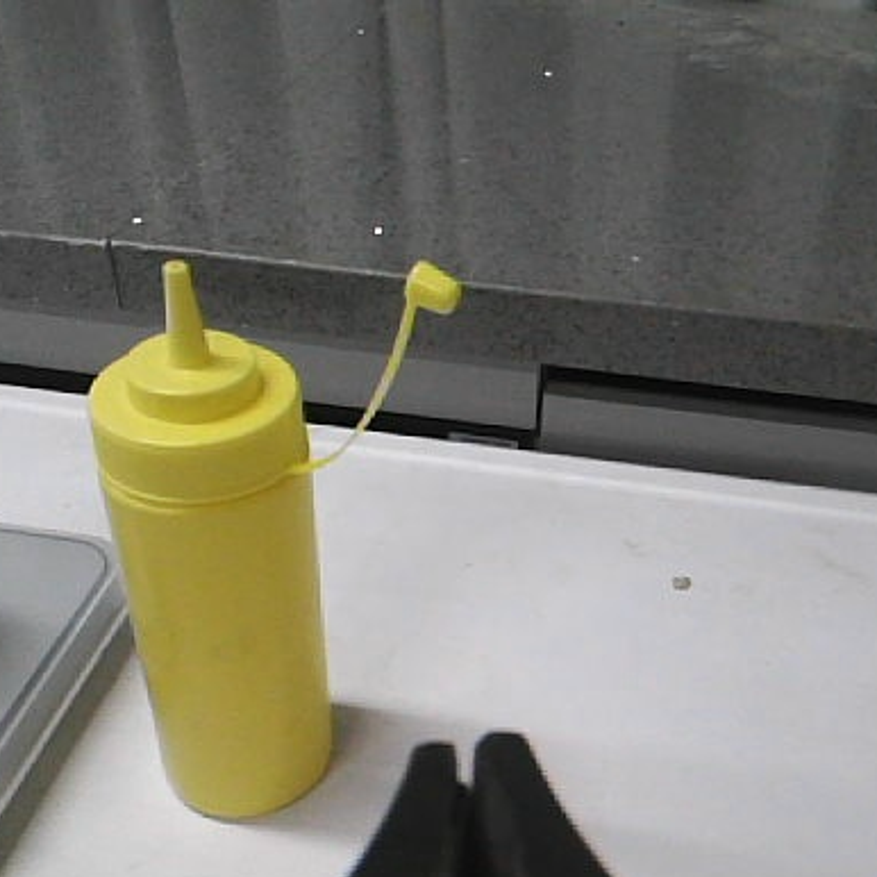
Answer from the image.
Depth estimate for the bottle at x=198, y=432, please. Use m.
About 0.306m.
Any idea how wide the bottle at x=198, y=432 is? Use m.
About 0.057m.
